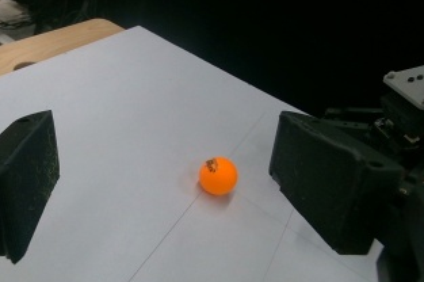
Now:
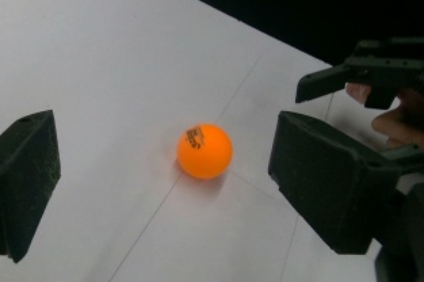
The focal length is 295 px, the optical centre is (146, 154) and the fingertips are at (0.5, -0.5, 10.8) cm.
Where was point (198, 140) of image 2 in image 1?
[214, 167]
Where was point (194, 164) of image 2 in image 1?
[210, 183]
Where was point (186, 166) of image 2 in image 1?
[205, 184]
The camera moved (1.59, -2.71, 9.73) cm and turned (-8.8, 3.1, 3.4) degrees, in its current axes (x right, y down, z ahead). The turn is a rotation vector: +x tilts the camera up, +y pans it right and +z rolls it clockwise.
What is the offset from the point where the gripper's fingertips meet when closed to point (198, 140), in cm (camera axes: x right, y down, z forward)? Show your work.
Match in image 1: (214, 167)
Lens distortion: small
Corrected for the turn = (214, 167) rotated by (8.8, -3.1, -3.4) degrees = (197, 118)
Shift in y = 118 - 140 = -22 px
Pixels from centre = 118 - 154 = -36 px
Depth = (focal length * move down - pixels from centre * move ahead) / shift = (295 * (-2.71) - (-36) * 9.73) / (-22) = (-799.45 - (-350.28)) / (-22) = -449.17 / (-22) = 20.4 cm
Right of the camera = (x - centre x) * depth / focal length = (198 - 146) * 20.4 / 295 = 3.6 cm
Down from the camera = (y - centre y) * depth / focal length = (140 - 154) * 20.4 / 295 = -1.0 cm
Offset = (right, down, depth) - fingertips = (3.6, -1.0, 20.4) - (0.5, -0.5, 10.8) = (3.1, -0.5, 9.6) cm
Between the fingers? no
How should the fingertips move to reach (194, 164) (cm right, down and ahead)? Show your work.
Match in image 1: (210, 183)
Lens distortion: small
Corrected for the turn = (210, 183) rotated by (8.8, -3.1, -3.4) degrees = (194, 134)
Shift in y = 134 - 164 = -30 px
Pixels from centre = 134 - 154 = -20 px
Depth = (focal length * move down - pixels from centre * move ahead) / shift = (295 * (-2.71) - (-20) * 9.73) / (-30) = (-799.45 - (-194.6)) / (-30) = -604.85 / (-30) = 20.2 cm
Right of the camera = (x - centre x) * depth / focal length = (194 - 146) * 20.2 / 295 = 3.3 cm
Down from the camera = (y - centre y) * depth / focal length = (164 - 154) * 20.2 / 295 = 0.7 cm
Offset = (right, down, depth) - fingertips = (3.3, 0.7, 20.2) - (0.5, -0.5, 10.8) = (2.8, 1.2, 9.4) cm
Between the fingers? no
